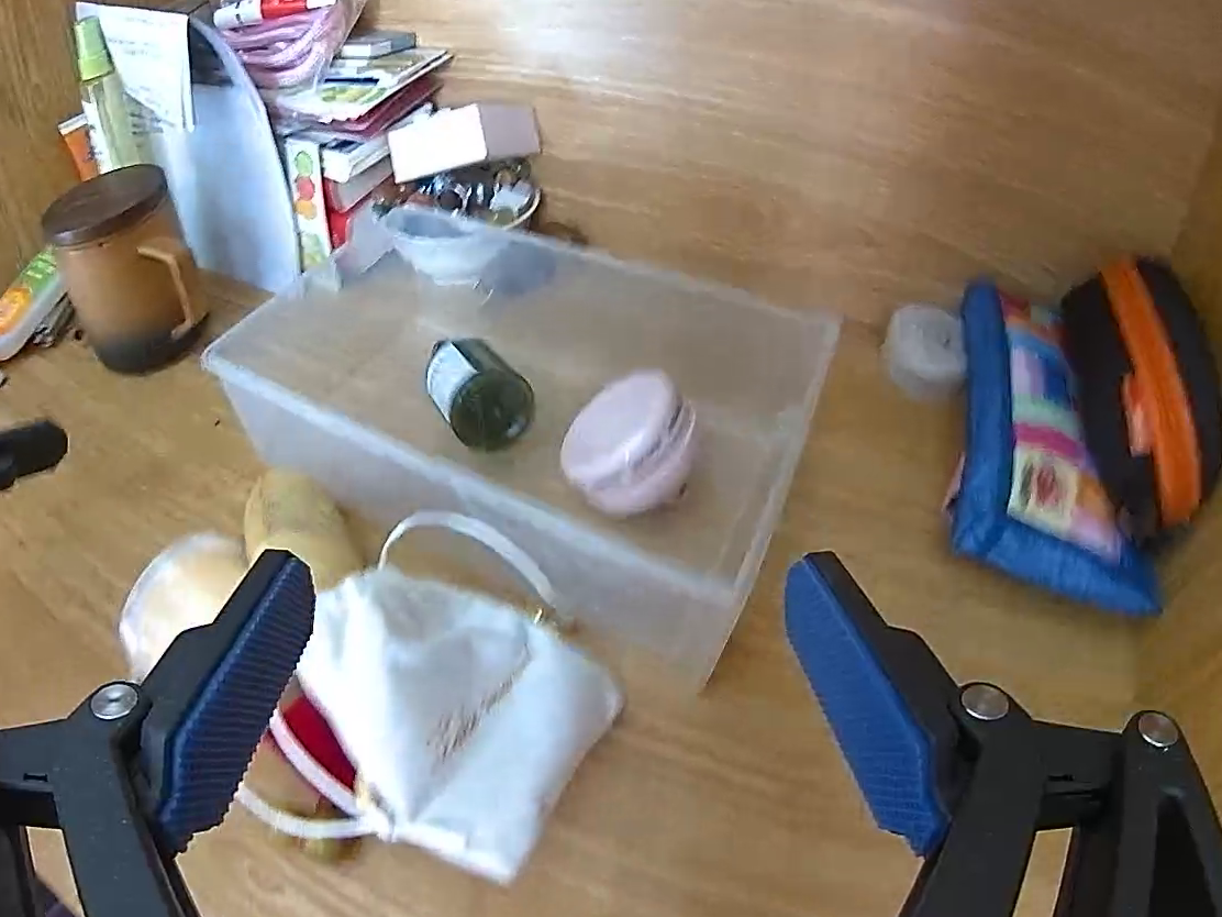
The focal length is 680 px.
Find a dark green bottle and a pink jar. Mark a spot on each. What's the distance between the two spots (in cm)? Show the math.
Dark green bottle: at (480, 395), depth: about 32.4 cm
Pink jar: at (629, 442), depth: about 27.2 cm
Gap in the image plane: about 6.7 cm
Depth gap = 32.4 - 27.2 = 5.2 cm
Straight-line distance = sqrt(gap in the image plane^2 + depth gap^2) = sqrt(6.7^2 + 5.2^2) = 8.5 cm
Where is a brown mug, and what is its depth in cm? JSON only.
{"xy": [123, 266], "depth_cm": 34.1}
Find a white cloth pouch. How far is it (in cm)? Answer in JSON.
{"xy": [469, 722], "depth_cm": 19.1}
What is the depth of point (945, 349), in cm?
36.0
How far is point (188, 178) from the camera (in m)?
0.441
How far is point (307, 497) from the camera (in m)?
0.291
